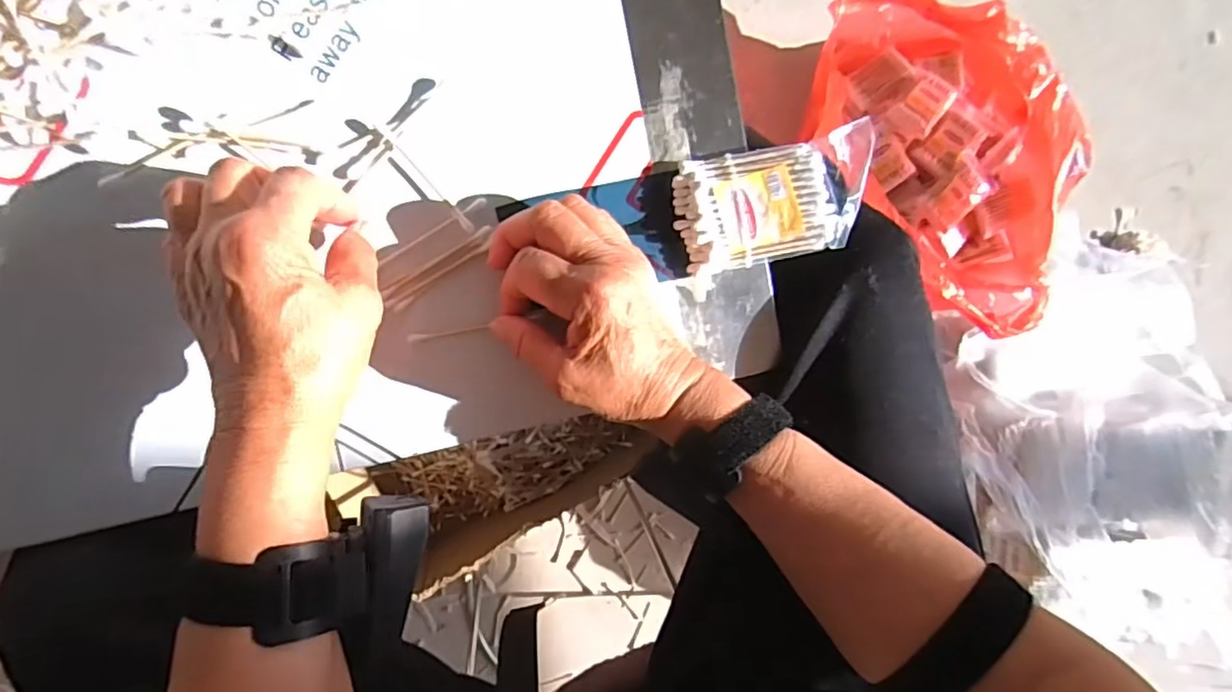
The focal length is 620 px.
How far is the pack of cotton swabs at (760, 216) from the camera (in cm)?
35.0
